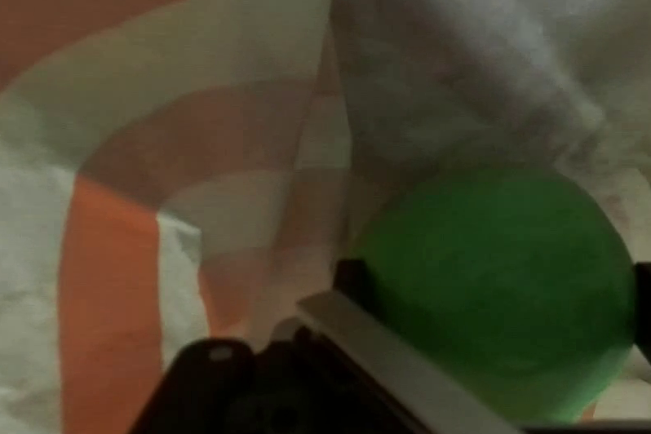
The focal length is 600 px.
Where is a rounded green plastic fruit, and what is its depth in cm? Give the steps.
Position in the image: (493, 253)
Endpoints: (405, 195), (621, 365)
Size in the image = √((621 − 405)² + (365 − 195)²) = 275 px
Physical size ≈ 6.7 cm
Depth = focal length × physical size / size in the image = 600 × 6.7 / 275 = 14.6 cm
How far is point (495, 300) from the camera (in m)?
0.135
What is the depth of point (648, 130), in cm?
19.0
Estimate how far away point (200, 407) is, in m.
0.091
